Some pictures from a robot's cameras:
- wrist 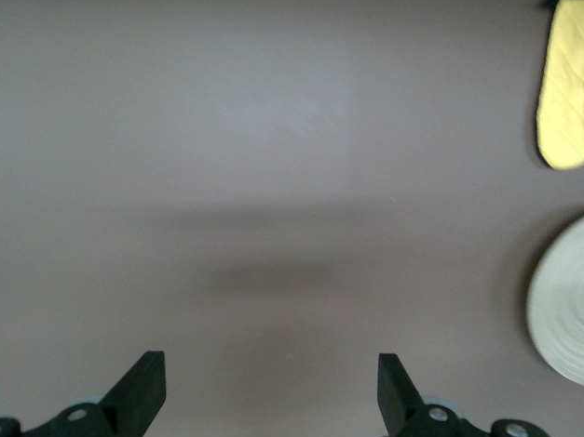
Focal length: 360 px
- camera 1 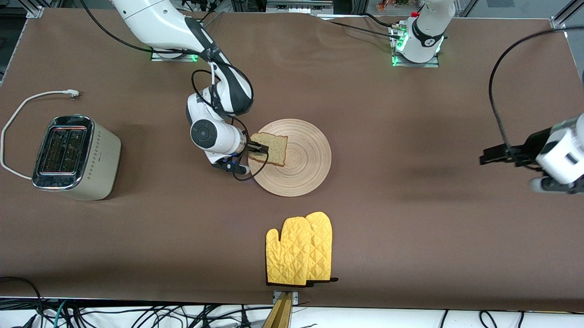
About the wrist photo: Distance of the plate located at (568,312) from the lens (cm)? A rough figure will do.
54 cm
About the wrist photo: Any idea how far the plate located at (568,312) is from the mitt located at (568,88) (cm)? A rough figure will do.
33 cm
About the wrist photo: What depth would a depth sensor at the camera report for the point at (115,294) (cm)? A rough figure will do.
52 cm
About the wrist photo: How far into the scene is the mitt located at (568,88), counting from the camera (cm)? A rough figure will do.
49 cm
